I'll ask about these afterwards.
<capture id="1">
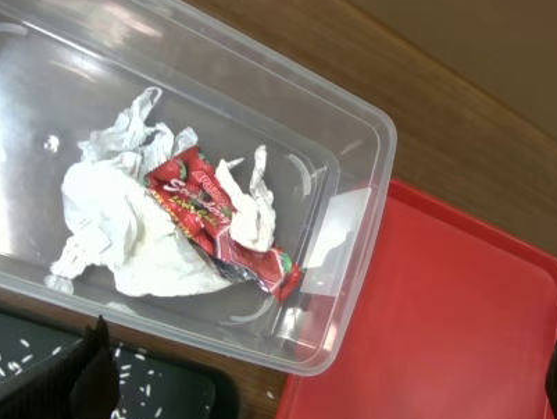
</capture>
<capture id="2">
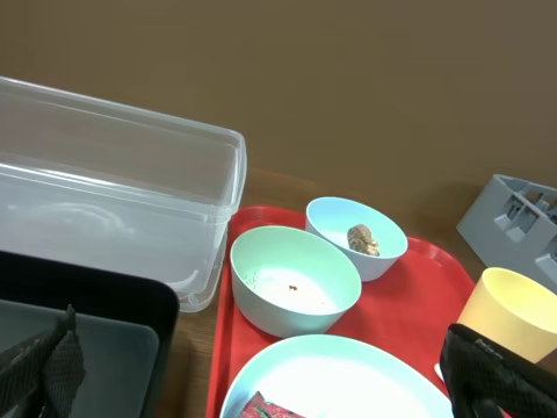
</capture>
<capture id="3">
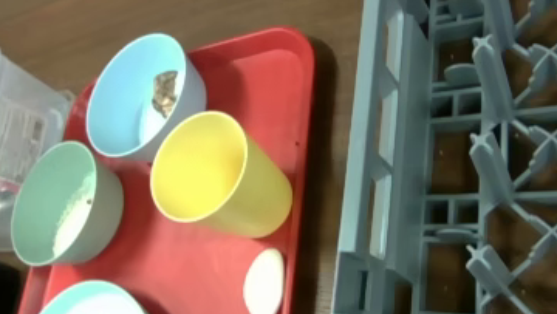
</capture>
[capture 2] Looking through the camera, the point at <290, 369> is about 27.9 cm away.
